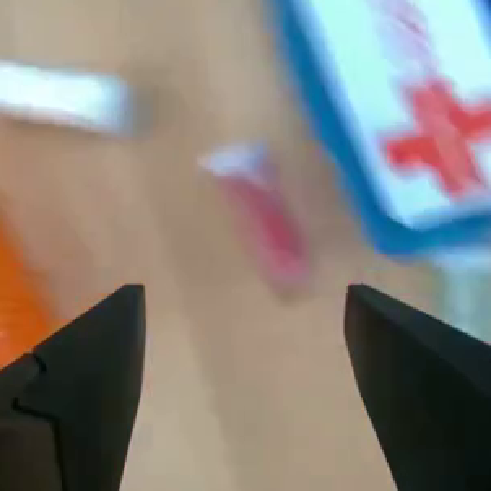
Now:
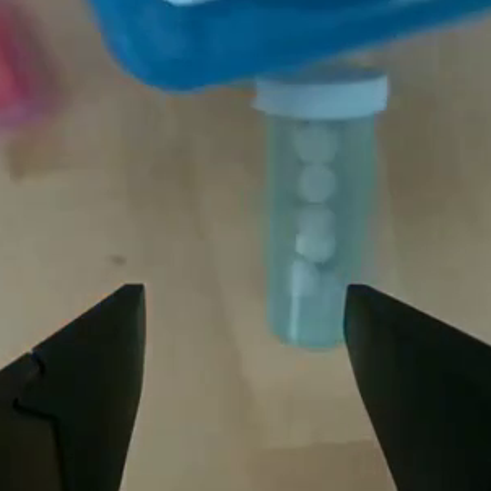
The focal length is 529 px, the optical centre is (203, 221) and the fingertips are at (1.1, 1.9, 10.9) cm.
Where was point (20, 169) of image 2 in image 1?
[288, 302]
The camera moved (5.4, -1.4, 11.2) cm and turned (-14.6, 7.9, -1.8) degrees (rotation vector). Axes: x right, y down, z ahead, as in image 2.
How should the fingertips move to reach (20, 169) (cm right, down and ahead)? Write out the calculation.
Same point in image 1: (288, 302)
Lens distortion: small
With the camera's turn undone = (288, 302) rotated by (14.6, -7.9, 1.8) degrees = (213, 167)
Parallax in x = 213 − 20 = 193 px
Pixels from centre = 213 − 203 = 10 px
Depth = (focal length × move right − pixels from centre × move ahead) ÷ parallax = (529 × 5.4 − 10 × 11.2) ÷ 193 = (2856.6 − 112) ÷ 193 = 2744.6 ÷ 193 = 14.2 cm
Right of the camera = (x − centre x) × depth ÷ focal length = (20 − 203) × 14.2 ÷ 529 = -4.9 cm
Down from the camera = (y − centre y) × depth ÷ focal length = (169 − 221) × 14.2 ÷ 529 = -1.4 cm
From the fingertips = (right, down, depth) − fingertips = (-4.9, -1.4, 14.2) − (1.1, 1.9, 10.9) = (-6.0, -3.3, 3.3) cm
Between the fingers? no
